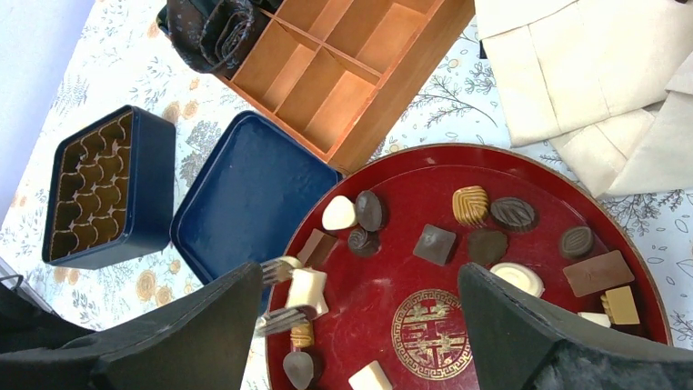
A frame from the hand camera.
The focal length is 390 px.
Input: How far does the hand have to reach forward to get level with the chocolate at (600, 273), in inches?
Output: Approx. 2in.
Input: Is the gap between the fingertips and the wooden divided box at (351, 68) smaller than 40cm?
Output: Yes.
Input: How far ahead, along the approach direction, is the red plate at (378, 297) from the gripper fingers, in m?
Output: Approx. 0.09m.
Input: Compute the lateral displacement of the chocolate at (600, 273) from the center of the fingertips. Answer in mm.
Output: Right: 156mm.
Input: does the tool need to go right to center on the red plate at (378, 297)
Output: Yes.
